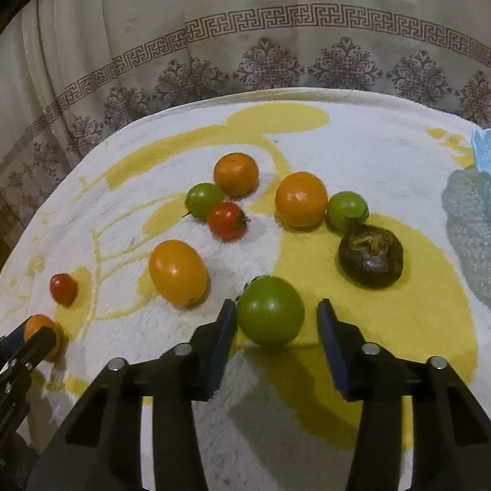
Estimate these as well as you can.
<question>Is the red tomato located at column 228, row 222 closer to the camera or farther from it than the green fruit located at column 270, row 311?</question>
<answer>farther</answer>
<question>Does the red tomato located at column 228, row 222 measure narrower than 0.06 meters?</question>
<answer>yep</answer>
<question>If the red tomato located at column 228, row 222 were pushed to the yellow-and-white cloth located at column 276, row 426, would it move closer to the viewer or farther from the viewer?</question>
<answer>closer</answer>
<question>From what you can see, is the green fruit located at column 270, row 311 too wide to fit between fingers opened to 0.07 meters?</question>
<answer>nope</answer>
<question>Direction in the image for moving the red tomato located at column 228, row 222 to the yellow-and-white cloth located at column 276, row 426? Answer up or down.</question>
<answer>down</answer>
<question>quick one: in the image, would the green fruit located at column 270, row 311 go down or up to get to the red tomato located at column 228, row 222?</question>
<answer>up</answer>
